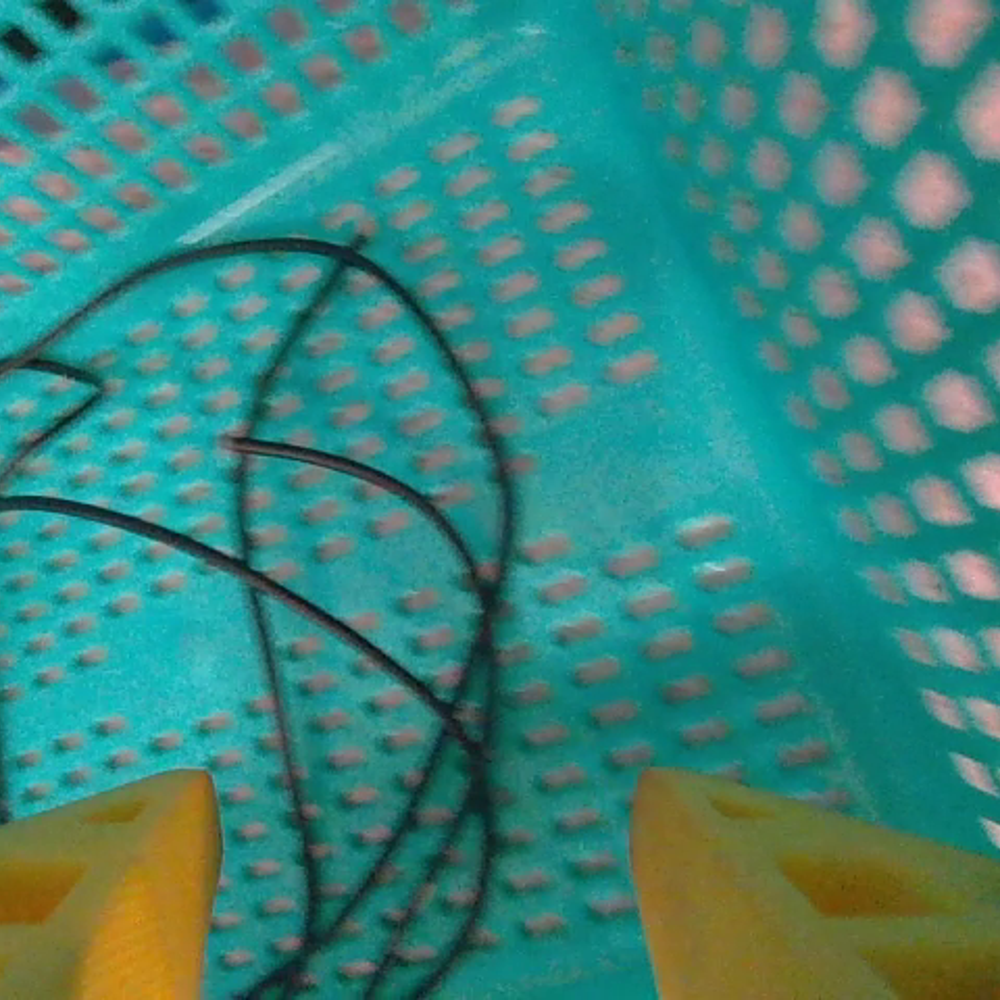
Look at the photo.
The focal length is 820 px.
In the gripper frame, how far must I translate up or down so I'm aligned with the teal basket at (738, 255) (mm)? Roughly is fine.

50 mm up

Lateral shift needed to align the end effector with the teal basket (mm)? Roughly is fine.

54 mm to the right

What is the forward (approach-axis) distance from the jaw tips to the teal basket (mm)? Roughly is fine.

76 mm

